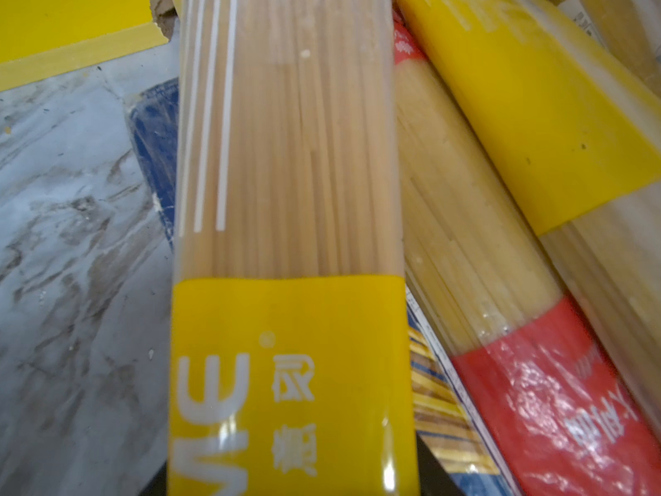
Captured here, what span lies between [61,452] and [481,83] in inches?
8.82

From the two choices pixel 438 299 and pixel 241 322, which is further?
pixel 438 299

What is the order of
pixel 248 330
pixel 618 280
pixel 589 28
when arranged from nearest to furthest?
pixel 248 330 < pixel 618 280 < pixel 589 28

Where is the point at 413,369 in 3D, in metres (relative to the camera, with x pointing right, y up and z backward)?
(0.028, -0.039, -0.097)

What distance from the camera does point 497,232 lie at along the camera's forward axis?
112 millimetres

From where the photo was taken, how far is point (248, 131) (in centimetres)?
7.7

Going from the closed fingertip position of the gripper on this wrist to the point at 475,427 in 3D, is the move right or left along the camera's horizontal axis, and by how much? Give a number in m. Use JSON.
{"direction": "right", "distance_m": 0.058}

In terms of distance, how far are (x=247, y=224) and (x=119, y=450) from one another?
115 millimetres

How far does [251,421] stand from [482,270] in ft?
0.309

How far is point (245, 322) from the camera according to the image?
0.059m

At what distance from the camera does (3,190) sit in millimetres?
129

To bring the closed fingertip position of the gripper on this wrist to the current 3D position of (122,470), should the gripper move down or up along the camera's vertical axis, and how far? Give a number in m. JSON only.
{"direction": "down", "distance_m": 0.031}

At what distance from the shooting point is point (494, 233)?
0.368 ft

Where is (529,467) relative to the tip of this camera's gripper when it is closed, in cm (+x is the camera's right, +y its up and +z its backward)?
(7.7, -1.5, -0.7)

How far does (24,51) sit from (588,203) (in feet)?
0.887

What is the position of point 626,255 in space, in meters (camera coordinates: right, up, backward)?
(0.094, -0.002, -0.098)

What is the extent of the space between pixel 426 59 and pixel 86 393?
0.677 feet

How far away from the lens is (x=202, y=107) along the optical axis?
79 mm

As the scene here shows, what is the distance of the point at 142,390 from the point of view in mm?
112

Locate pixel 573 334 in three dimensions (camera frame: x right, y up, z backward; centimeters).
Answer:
(8.5, -2.8, -10.4)

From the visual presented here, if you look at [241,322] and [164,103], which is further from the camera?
[164,103]

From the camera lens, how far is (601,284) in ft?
0.329

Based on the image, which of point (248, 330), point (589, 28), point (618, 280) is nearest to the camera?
point (248, 330)

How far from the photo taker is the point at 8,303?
11.5 centimetres

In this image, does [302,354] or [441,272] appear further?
[441,272]

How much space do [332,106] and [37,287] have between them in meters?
0.154

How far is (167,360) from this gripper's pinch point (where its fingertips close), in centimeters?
6.9
